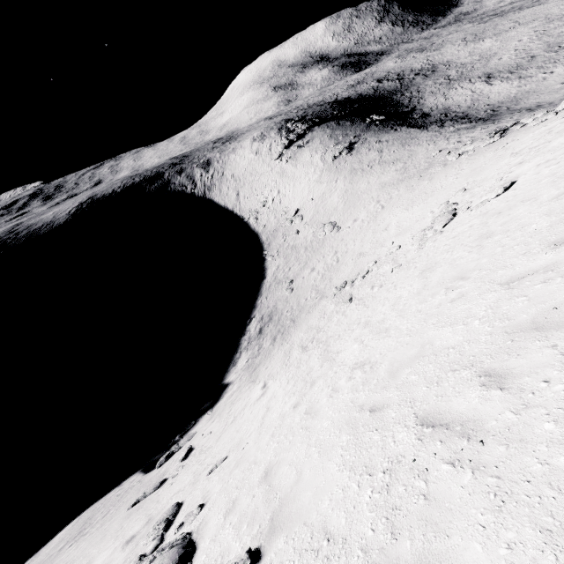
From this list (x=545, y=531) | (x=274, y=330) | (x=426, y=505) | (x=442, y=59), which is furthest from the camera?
(x=442, y=59)

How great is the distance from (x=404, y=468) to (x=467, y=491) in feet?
3.57

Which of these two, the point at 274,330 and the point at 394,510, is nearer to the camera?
the point at 394,510

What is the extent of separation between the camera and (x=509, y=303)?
5.66 m

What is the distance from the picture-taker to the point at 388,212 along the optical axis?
95.8ft

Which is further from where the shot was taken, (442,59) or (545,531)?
(442,59)

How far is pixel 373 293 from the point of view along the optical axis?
17.3 meters

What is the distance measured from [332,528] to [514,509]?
2.53 m

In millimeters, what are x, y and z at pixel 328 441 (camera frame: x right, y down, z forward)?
(1059, 3662, 6457)

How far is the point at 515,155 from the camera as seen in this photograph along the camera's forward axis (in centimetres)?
1647

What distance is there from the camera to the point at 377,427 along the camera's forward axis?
5438 mm

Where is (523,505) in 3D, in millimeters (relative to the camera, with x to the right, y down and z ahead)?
(2190, 2030, 2562)

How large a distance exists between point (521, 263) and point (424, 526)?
6.35 metres

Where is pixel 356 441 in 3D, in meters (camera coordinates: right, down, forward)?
(1.48, 3.16, 5.60)

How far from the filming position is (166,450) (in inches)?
676

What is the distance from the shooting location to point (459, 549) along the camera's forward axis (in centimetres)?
264

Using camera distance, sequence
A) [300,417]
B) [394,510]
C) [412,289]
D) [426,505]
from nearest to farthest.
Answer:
[426,505], [394,510], [300,417], [412,289]

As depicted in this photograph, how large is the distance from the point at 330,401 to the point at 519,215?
28.5ft

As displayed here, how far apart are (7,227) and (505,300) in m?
100

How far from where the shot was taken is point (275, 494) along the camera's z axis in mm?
6145

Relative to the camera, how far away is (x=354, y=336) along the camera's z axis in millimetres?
13453

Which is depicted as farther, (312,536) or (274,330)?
(274,330)

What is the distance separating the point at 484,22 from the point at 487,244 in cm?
11136
